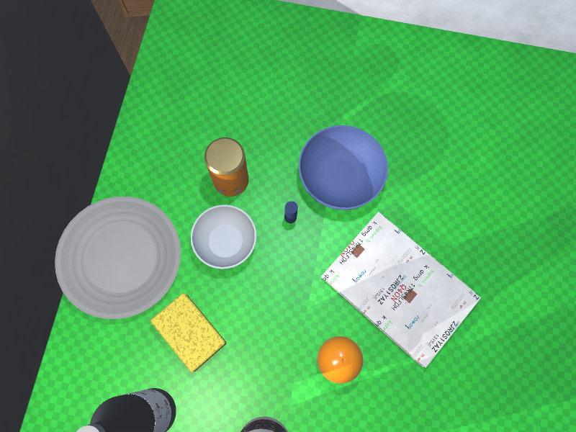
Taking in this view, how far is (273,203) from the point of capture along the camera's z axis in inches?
37.09

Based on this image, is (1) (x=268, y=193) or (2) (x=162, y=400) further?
(1) (x=268, y=193)

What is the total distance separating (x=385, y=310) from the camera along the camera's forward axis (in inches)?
34.56

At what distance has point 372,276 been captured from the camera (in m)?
0.893

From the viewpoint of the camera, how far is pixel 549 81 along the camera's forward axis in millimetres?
1020

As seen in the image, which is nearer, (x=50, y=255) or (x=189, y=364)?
(x=189, y=364)

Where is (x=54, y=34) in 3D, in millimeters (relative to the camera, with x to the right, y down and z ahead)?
(-496, -385, 1092)

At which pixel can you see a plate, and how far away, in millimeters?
[117, 258], 906 millimeters

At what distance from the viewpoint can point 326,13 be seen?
3.455ft

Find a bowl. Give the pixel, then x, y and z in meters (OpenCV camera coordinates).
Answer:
(343, 167), at (0.103, -0.091, 0.959)

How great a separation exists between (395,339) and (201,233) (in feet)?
1.249

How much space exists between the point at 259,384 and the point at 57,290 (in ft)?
2.411

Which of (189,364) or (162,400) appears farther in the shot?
(189,364)

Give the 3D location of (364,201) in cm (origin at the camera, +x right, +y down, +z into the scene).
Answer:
(13.7, -2.6, 91.6)

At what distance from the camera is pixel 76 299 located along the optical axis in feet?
2.857

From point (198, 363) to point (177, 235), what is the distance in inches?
8.70

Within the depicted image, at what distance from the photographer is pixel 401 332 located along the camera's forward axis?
0.869m

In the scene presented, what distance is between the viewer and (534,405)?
2.809 ft

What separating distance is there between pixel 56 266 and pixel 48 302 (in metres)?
0.485
